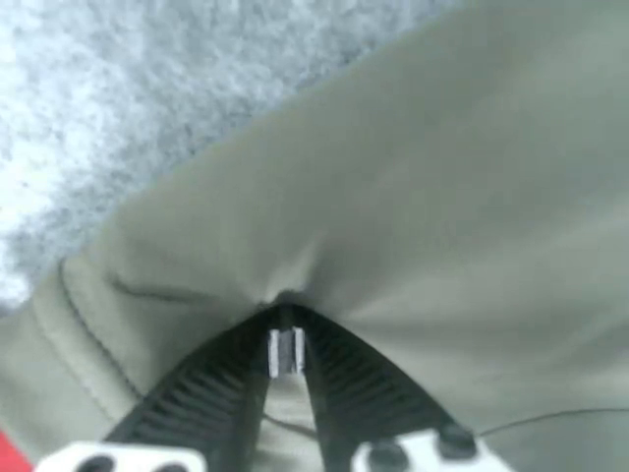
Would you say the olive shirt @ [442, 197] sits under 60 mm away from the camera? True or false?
False.

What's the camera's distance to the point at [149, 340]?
136 mm.

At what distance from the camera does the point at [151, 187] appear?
99 mm.

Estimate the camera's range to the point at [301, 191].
115 mm.

